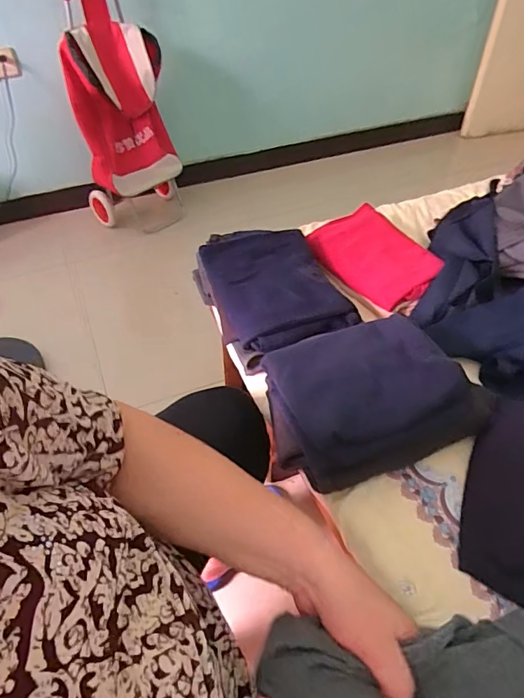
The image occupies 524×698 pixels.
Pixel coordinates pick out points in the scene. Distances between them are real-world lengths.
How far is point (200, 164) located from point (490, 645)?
7.184 feet

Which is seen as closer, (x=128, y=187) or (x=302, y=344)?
(x=302, y=344)

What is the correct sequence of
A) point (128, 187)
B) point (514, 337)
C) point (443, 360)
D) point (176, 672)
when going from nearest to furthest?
point (176, 672), point (443, 360), point (514, 337), point (128, 187)

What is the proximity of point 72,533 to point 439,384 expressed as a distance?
47.7 centimetres

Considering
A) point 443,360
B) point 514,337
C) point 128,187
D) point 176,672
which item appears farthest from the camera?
point 128,187

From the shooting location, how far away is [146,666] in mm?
288

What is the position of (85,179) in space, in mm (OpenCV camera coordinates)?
(-797, -767, 2047)

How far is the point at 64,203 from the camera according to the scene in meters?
1.875

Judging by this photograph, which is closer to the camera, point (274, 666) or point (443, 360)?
point (274, 666)

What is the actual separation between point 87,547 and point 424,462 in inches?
19.71

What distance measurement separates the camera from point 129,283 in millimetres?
2102

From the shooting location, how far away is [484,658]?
0.352 metres

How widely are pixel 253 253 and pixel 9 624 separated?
72.4cm

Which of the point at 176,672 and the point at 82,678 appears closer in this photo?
the point at 82,678

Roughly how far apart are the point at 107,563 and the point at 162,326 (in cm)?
199.9

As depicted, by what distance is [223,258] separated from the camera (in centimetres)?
83.2

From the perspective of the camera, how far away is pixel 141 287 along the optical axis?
2.122 metres

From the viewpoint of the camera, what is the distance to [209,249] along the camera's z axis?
32.96 inches

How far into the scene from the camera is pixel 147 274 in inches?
82.59

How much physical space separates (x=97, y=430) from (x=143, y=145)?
1708 millimetres

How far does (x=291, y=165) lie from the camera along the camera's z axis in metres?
2.330

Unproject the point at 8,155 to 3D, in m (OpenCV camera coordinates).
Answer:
(-0.999, -0.767, 1.766)

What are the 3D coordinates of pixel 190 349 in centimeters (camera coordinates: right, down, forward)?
(-35.6, 0.2, 228.2)
